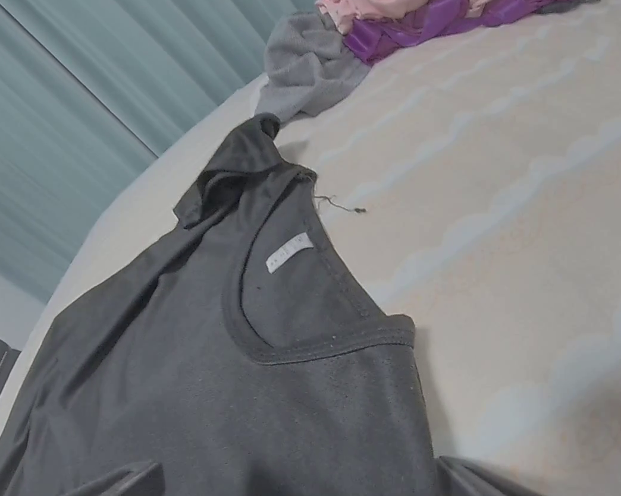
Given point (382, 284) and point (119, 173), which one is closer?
point (382, 284)

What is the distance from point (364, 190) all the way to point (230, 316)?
0.11 meters

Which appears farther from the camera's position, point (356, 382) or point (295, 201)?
point (295, 201)

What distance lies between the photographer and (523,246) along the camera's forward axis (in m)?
0.11

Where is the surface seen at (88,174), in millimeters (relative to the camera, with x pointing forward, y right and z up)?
(1497, -1221, 465)

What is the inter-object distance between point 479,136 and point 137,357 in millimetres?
285

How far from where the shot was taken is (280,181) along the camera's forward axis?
0.828 ft

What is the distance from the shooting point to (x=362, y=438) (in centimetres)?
8.5

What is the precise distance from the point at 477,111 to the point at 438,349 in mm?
174

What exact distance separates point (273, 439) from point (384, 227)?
0.12 metres

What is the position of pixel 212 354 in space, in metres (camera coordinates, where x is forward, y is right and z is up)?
(0.154, -0.053, -0.056)

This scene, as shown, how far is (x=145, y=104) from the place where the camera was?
137.9cm

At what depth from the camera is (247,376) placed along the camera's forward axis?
130 mm

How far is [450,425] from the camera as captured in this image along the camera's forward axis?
0.273 feet

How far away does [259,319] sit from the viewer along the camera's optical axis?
6.18 inches

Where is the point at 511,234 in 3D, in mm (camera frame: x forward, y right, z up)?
(120, 85, 8)

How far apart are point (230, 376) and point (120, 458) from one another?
9.5cm

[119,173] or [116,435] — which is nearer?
[116,435]

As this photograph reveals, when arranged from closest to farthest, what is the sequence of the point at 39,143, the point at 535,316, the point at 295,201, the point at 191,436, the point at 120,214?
1. the point at 535,316
2. the point at 191,436
3. the point at 295,201
4. the point at 120,214
5. the point at 39,143

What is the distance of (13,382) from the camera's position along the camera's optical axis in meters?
0.52

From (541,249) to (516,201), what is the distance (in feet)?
0.10

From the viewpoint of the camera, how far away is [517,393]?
79mm

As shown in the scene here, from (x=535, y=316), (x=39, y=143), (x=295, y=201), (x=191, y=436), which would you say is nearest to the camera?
(x=535, y=316)
